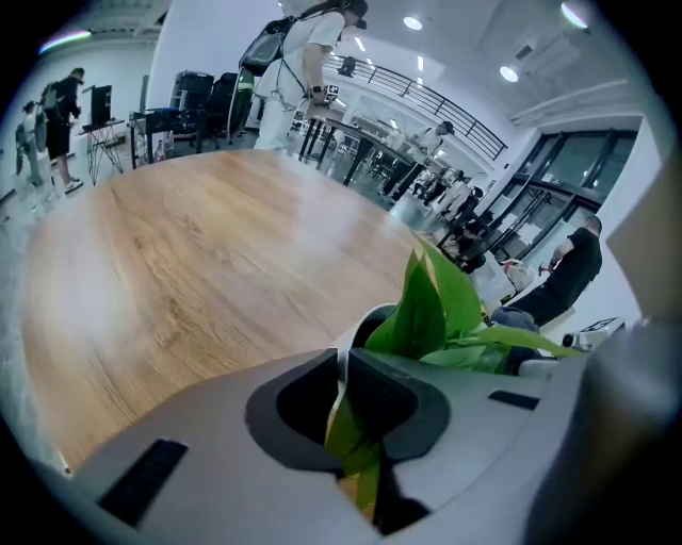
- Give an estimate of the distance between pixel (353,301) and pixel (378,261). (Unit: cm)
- About 16.2 centimeters, straight-line.
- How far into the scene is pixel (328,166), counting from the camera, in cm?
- Looks like 289.0 centimeters.
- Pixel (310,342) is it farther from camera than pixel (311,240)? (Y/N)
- N
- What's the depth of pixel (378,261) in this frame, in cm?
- Roughly 39.3 centimeters from the viewpoint.
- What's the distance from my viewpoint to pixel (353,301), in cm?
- That's 27.0 centimeters.
